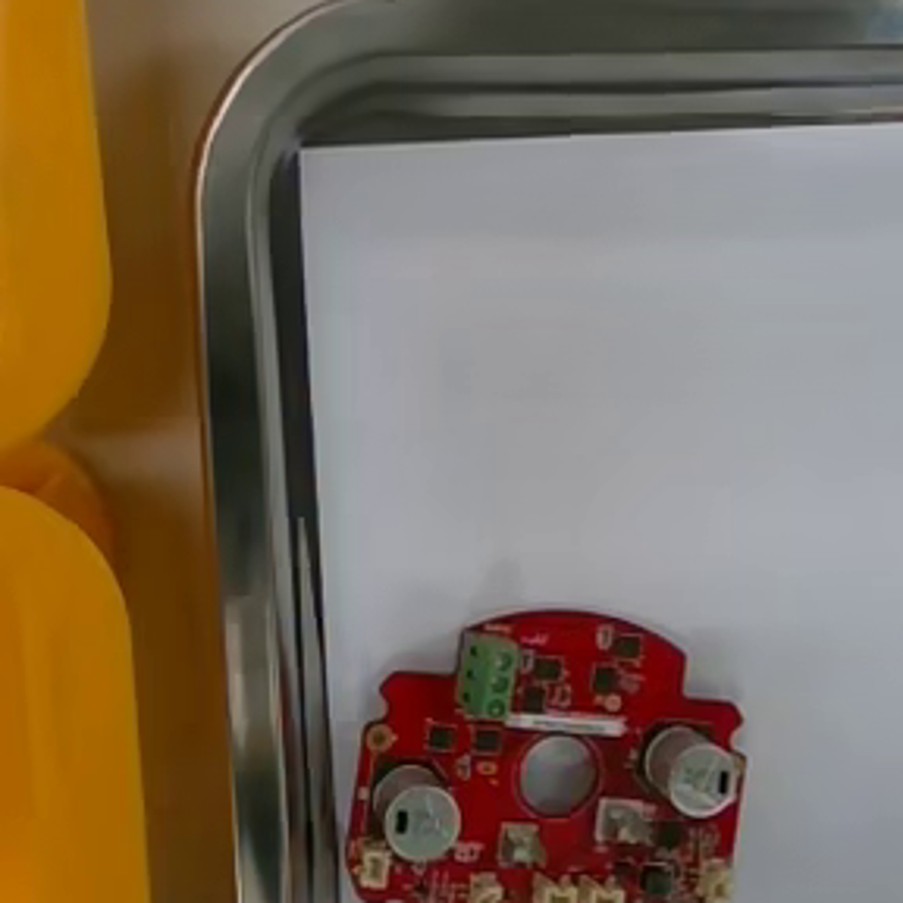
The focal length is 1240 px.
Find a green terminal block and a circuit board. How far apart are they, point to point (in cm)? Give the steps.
Green terminal block: pixel (484, 678), depth ≈ 27.2 cm
Circuit board: pixel (537, 816), depth ≈ 27.7 cm
Gap across the image ≈ 3.5 cm
Depth gap = 27.7 - 27.2 = 0.5 cm
Total distance = sqrt(gap across the image^2 + depth gap^2) = sqrt(3.5^2 + 0.5^2) = 3.5 cm
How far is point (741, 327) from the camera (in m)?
0.28
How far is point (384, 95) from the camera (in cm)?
24.3
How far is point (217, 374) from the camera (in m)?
0.23
